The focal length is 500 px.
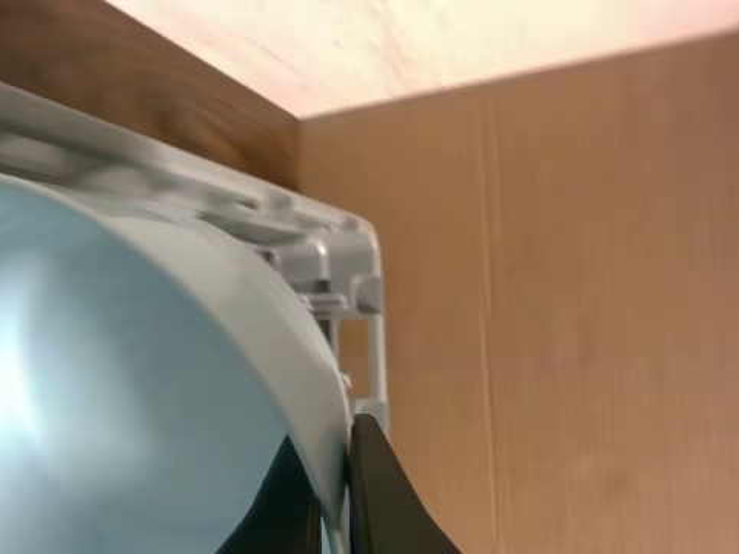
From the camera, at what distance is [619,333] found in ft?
1.248

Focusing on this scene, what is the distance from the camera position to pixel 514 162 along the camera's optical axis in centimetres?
41.3

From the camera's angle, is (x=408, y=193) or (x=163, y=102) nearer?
(x=163, y=102)

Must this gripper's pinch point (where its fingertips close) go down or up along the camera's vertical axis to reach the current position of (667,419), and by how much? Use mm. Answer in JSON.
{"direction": "down", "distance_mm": 67}

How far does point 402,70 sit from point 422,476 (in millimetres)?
340

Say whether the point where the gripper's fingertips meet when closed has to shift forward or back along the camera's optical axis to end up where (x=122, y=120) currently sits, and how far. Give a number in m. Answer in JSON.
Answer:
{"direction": "forward", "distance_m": 0.189}

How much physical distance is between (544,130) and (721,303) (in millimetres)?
177

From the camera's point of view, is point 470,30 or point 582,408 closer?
point 470,30

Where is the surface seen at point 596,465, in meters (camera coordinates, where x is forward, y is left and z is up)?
(0.385, -0.170, -0.142)

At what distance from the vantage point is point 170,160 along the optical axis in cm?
18.8

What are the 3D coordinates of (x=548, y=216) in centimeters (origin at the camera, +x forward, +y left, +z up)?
(40.2, -14.1, 4.8)

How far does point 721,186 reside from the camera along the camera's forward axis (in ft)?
1.180

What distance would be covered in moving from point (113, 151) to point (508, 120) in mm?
333

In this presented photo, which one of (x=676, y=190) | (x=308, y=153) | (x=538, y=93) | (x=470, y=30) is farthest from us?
(x=308, y=153)

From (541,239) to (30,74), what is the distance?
1.159 ft

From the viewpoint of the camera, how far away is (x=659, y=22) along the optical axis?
349mm

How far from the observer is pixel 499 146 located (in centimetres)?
41.8

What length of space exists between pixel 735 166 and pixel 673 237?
6.0 cm

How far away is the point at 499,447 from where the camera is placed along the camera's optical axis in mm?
411

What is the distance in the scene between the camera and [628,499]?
377mm

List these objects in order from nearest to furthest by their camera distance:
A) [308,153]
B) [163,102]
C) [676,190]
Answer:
[163,102]
[676,190]
[308,153]

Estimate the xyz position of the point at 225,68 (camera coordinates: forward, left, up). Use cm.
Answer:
(37.6, 11.1, 16.0)

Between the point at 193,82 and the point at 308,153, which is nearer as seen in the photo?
the point at 193,82

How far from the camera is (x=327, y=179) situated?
47.5 centimetres

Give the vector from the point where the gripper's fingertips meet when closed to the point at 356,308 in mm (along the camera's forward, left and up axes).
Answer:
(295, 5, 10)

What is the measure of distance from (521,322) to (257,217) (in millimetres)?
232

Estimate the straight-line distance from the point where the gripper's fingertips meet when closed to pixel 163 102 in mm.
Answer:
296
